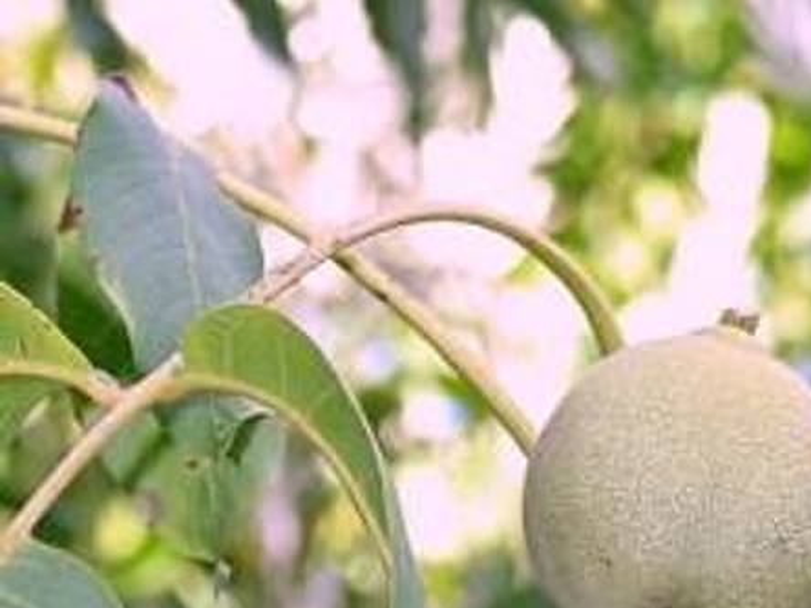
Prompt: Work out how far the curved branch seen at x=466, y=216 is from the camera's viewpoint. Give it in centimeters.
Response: 64.1 cm.

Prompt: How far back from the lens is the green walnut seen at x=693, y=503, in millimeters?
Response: 600 mm.

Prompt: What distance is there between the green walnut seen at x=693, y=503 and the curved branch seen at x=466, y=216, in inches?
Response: 2.6 in.

